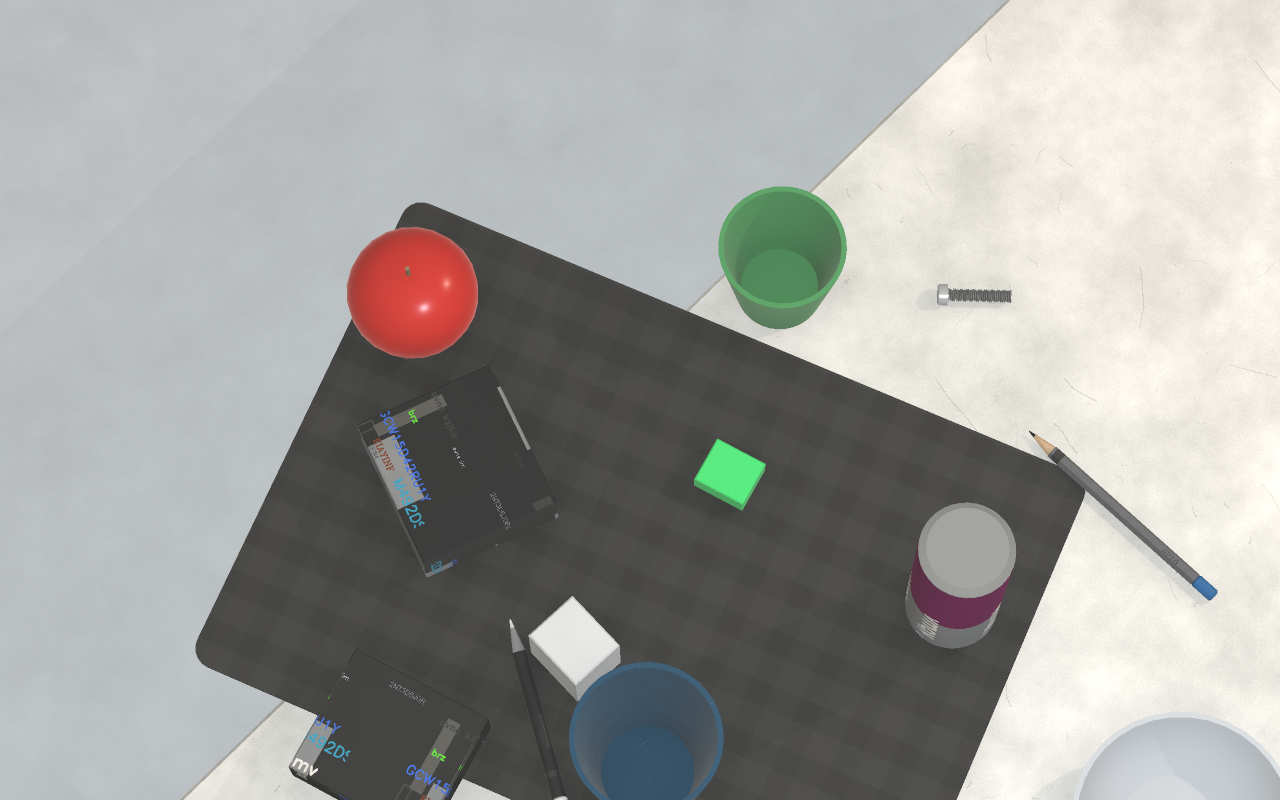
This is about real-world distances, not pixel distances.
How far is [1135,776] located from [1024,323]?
27.6 centimetres

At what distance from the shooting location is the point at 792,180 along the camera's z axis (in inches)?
123.53

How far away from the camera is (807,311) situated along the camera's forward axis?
7.338 feet

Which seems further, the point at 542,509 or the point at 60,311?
the point at 60,311

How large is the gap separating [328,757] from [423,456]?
18.0cm

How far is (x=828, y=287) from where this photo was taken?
2.206 metres

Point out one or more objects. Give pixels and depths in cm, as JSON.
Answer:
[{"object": "can", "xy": [959, 574], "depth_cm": 209.6}, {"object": "pencil", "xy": [1127, 519], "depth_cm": 223.7}]

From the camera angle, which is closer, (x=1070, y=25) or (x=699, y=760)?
(x=699, y=760)

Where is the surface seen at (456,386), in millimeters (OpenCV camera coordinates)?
(-105, -8, 2231)

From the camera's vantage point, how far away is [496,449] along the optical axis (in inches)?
87.40

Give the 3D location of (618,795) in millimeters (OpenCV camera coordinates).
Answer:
(-12, 223, 2196)

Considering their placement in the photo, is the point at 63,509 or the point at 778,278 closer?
the point at 778,278

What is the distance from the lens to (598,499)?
2.248 meters

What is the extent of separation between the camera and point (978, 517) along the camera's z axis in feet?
6.905

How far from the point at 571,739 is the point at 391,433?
0.228 meters

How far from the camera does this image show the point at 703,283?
3114 millimetres

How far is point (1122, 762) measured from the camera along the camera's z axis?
2.187 m

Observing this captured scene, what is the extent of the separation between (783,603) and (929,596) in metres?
0.127
